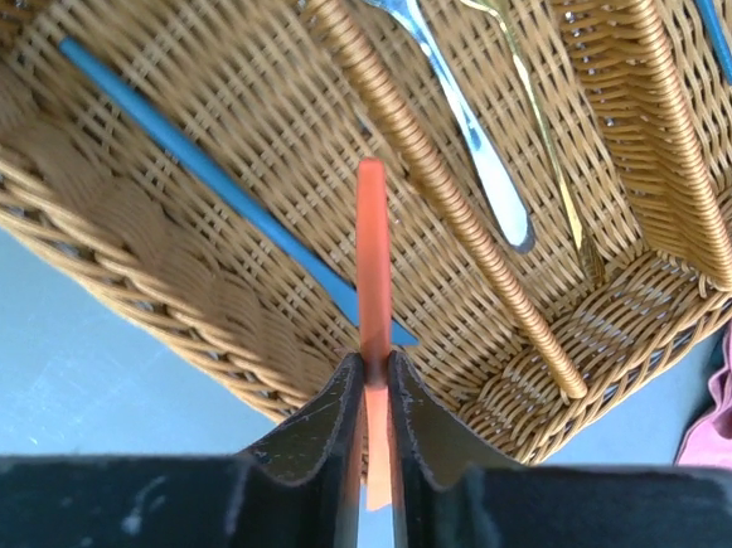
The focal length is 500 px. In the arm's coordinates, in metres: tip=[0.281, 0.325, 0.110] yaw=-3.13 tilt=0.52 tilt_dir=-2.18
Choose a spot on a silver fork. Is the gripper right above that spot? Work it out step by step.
Silver fork: pixel (505, 203)
Where the gripper would land: (376, 363)
Gap right in the picture ≈ 0.090 m
Gap up in the picture ≈ 0.022 m
Picture right, in the arm's axes = (cos(yaw), sin(yaw)) = (cos(-3.13), sin(-3.13)) = (-1.000, -0.012)
Picture up, in the arm's axes = (-sin(yaw), cos(yaw)) = (0.012, -1.000)
Move = gap right · picture right + gap up · picture up = 0.090 · (-1.000, -0.012) + 0.022 · (0.012, -1.000) = (-0.090, -0.023) m
New position = tip + move = (0.281, 0.325) + (-0.090, -0.023) = (0.191, 0.302) m
Length of the move = √((-0.090)² + (-0.023)²) = 0.093 m
Lined up (within 0.02 m)? 0.093 ≥ 0.02, so no
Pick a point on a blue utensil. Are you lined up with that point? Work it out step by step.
Blue utensil: pixel (135, 106)
Where the gripper would land: (376, 363)
Gap right in the picture ≈ -0.062 m
Gap up in the picture ≈ 0.068 m
Picture right, in the arm's axes = (cos(yaw), sin(yaw)) = (cos(-3.13), sin(-3.13)) = (-1.000, -0.012)
Picture up, in the arm's axes = (-sin(yaw), cos(yaw)) = (0.012, -1.000)
Move = gap right · picture right + gap up · picture up = -0.062 · (-1.000, -0.012) + 0.068 · (0.012, -1.000) = (0.063, -0.067) m
New position = tip + move = (0.281, 0.325) + (0.063, -0.067) = (0.344, 0.258) m
Length of the move = √(0.063² + (-0.067)²) = 0.092 m
Lined up (within 0.02 m)? 0.092 ≥ 0.02, so no
